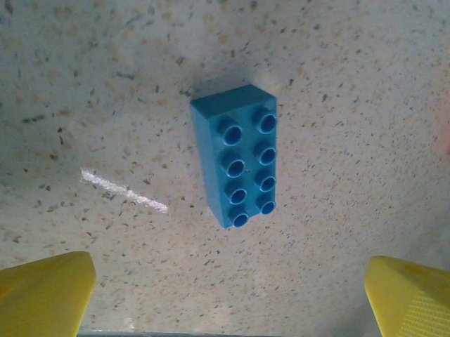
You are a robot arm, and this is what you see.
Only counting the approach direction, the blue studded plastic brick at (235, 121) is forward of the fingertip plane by 4 cm.
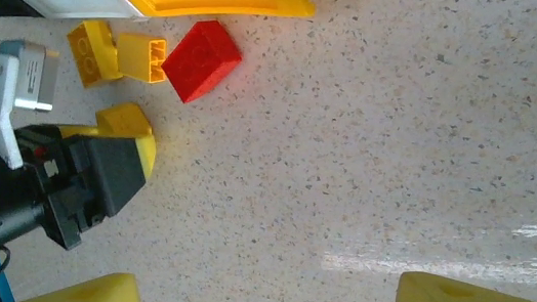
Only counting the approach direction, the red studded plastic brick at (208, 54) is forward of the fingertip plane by 18 cm.
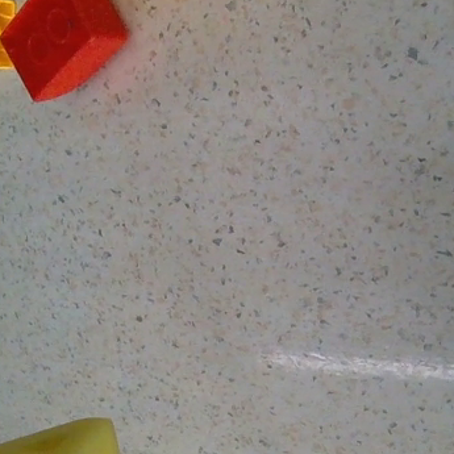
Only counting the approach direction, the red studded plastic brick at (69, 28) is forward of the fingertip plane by 15 cm.
